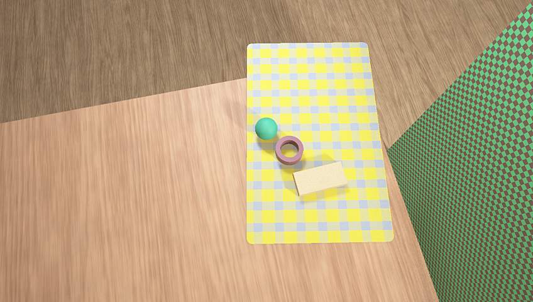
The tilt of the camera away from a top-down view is 20 degrees.
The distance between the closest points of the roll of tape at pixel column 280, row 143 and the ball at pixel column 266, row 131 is 0.4 in.
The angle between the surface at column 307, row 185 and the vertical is 90 degrees.
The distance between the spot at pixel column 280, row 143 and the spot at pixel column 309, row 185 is 3.4 in.
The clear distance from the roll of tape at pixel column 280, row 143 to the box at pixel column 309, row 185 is 0.7 in.
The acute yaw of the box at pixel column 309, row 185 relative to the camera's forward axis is 75 degrees.
